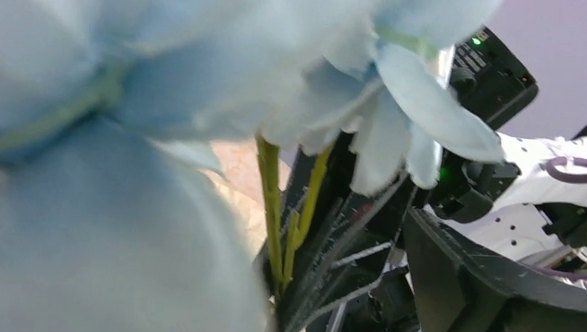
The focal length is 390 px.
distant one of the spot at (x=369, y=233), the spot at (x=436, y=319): The spot at (x=369, y=233).
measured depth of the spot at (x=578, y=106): 653 millimeters.
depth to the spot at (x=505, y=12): 622 millimeters.
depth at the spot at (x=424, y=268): 119 millimeters.
